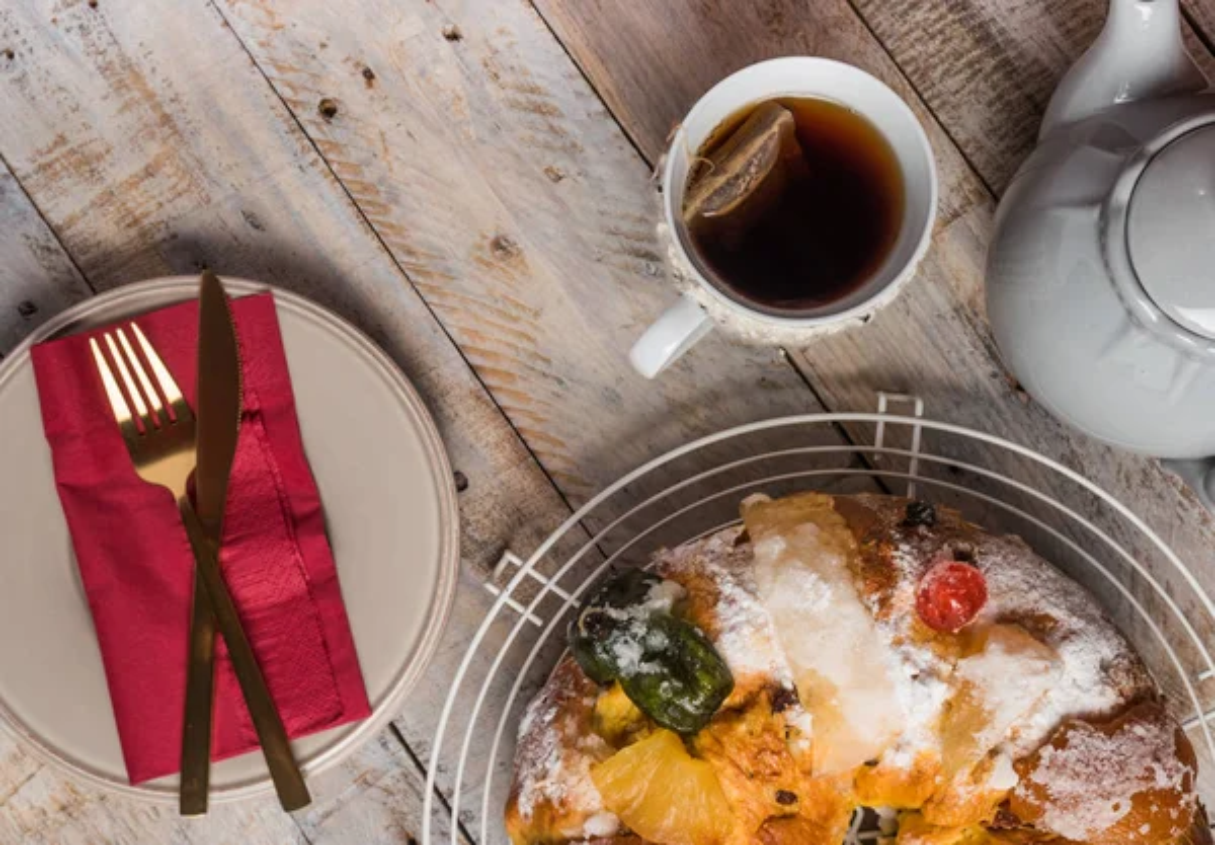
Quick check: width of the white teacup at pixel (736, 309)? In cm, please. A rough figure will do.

About 10 centimetres

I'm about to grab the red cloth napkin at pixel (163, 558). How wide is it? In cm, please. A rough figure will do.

About 9 centimetres

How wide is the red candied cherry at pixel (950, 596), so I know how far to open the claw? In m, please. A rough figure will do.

About 0.02 metres

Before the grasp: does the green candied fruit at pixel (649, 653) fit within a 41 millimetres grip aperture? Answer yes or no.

Yes

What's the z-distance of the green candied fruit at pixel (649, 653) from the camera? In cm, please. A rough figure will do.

About 60 centimetres

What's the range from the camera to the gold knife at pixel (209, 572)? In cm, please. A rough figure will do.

About 65 centimetres

